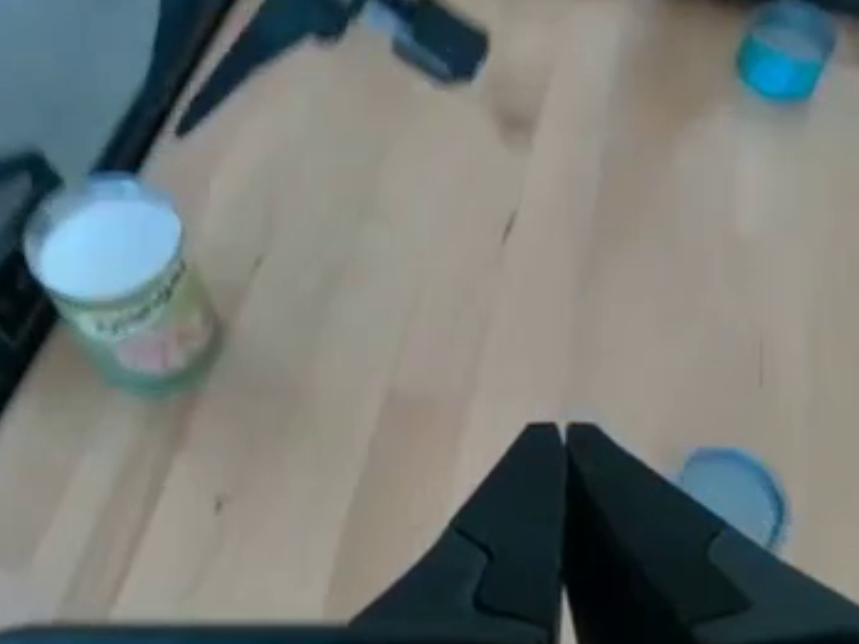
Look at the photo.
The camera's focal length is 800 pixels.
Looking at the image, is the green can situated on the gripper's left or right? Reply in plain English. With respect to the fingers, the green can is located on the left.
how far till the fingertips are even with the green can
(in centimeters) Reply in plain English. In the pointing direction, the distance still to close between the jaws and the green can is 26.1 centimeters.
